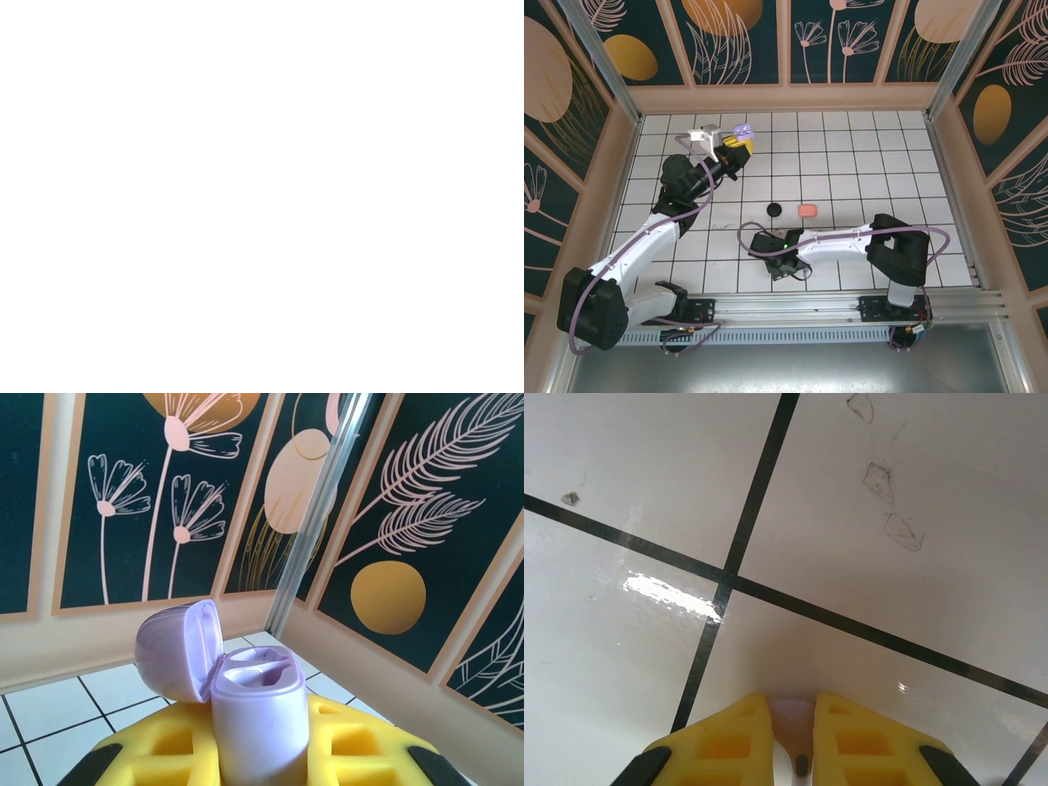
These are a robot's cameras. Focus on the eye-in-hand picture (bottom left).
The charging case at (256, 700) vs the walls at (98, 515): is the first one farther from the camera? No.
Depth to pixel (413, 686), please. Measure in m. 0.739 m.
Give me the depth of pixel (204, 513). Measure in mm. 615 mm.
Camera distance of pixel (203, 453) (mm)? 555 mm.
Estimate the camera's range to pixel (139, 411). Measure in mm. 451 mm.
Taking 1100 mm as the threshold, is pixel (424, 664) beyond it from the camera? No.
